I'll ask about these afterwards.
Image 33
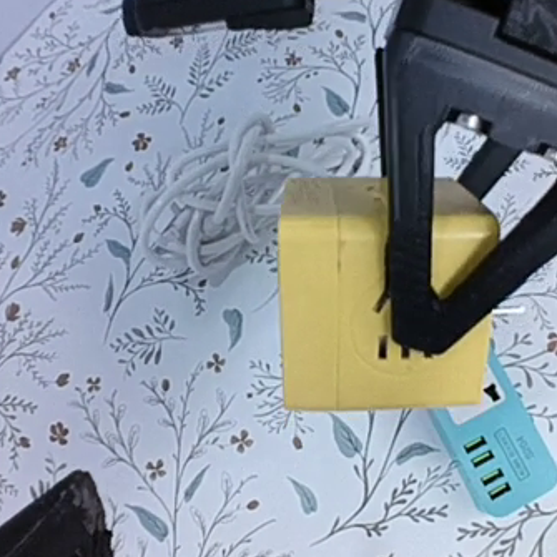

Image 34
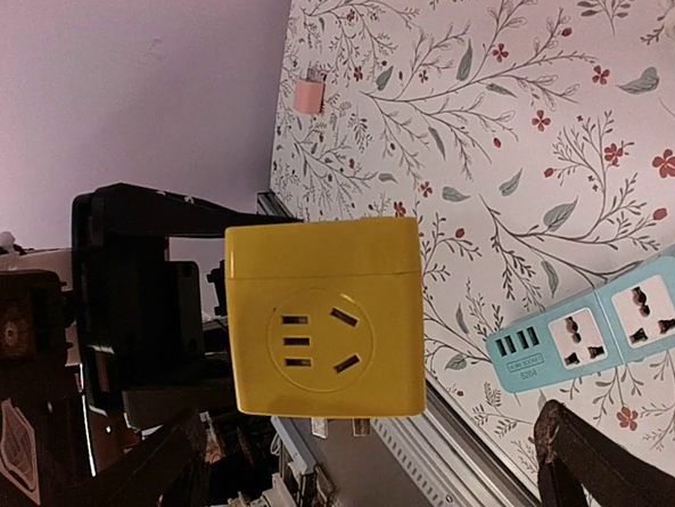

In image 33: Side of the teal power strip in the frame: right.
